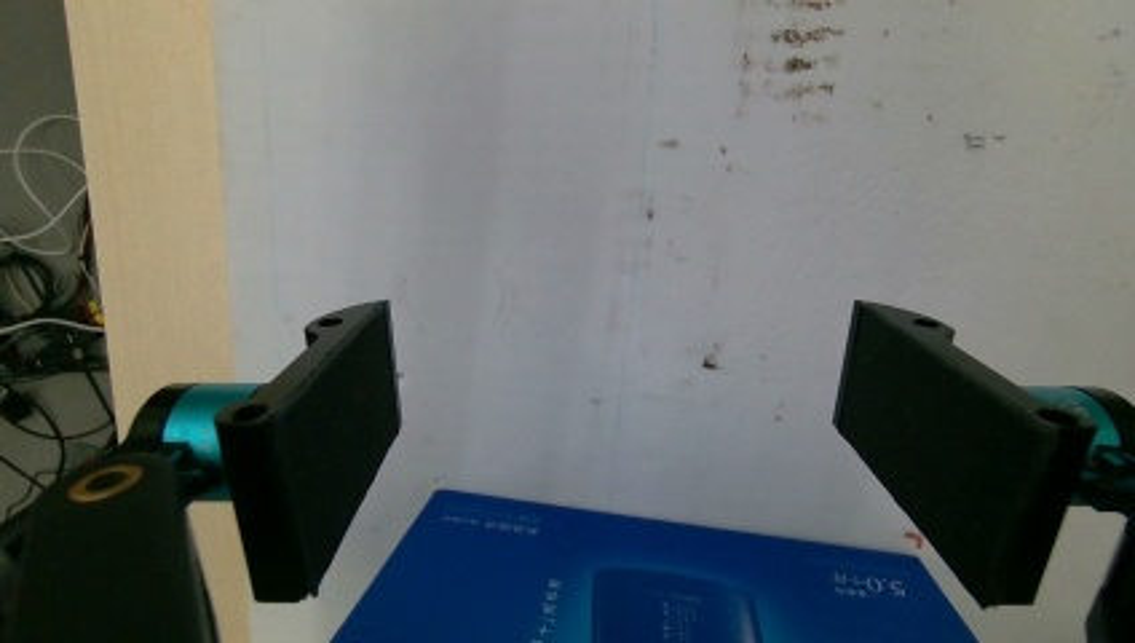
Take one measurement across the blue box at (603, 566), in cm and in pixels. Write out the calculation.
Physical size ≈ 25.1 cm
Edge pixels: (386, 566), (922, 566)
Apparent size = 922 - 386 = 536 px
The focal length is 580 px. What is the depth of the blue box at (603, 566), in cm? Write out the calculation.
Depth = focal length * physical size / apparent size = 580 * 25.1 / 536 = 27.2 cm
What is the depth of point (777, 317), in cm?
26.7
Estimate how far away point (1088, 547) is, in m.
0.276
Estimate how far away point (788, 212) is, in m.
0.256
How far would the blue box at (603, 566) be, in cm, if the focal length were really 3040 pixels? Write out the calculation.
Depth = focal length * physical size / apparent size = 3040 * 25.1 / 536 = 142.4 cm
